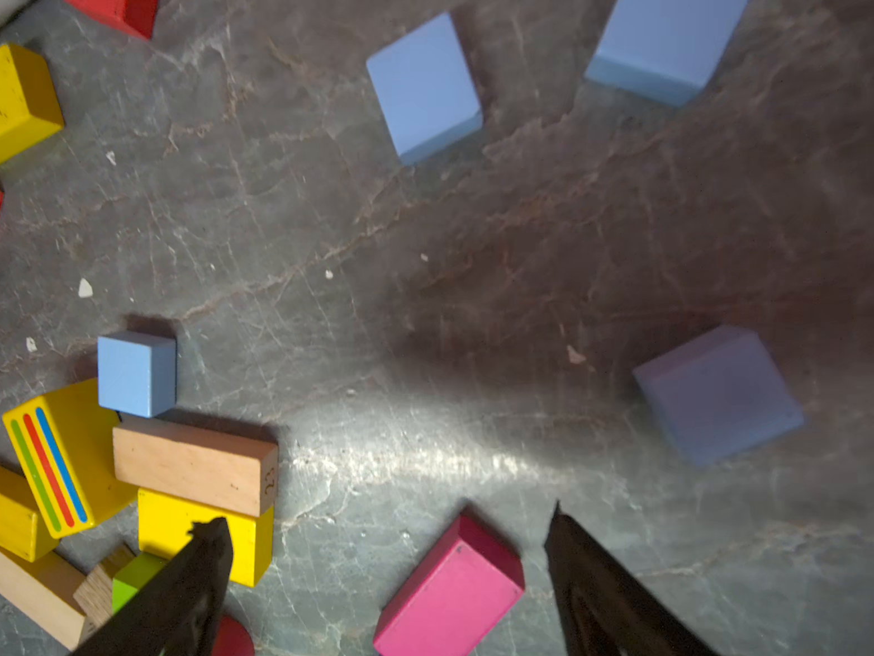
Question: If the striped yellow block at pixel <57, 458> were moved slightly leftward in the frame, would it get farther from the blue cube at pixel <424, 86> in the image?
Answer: yes

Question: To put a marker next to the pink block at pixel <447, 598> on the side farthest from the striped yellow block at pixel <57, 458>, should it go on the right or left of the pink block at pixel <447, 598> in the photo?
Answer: right

